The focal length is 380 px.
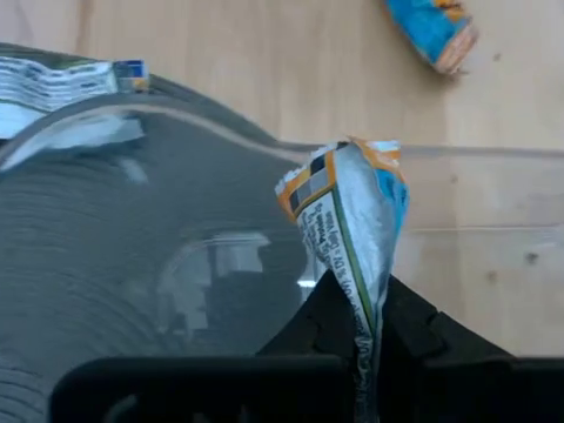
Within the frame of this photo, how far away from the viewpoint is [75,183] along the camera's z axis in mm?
161

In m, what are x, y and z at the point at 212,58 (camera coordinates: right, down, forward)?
(-0.032, -0.072, 0.182)

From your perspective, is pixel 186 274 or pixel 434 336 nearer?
pixel 434 336

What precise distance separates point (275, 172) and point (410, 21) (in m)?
0.104

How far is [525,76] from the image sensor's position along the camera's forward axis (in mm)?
203

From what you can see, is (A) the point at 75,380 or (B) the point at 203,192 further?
(B) the point at 203,192

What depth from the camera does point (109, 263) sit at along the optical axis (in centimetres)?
15.6

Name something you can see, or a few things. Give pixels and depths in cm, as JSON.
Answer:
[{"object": "silver-blue bar", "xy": [354, 229], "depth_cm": 8.5}]

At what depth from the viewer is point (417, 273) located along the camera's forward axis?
0.171m

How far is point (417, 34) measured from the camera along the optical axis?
0.185m

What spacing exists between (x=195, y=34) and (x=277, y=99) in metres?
0.050

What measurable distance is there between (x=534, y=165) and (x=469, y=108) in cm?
4.7

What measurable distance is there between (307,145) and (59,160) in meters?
0.104

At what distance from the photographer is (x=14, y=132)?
155mm

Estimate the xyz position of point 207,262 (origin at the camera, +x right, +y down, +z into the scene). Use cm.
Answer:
(-3.0, 2.1, 16.0)

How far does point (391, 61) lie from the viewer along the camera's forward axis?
0.194m

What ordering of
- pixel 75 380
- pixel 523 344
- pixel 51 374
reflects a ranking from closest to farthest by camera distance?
pixel 75 380 → pixel 51 374 → pixel 523 344

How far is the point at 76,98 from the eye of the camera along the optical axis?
0.514 ft
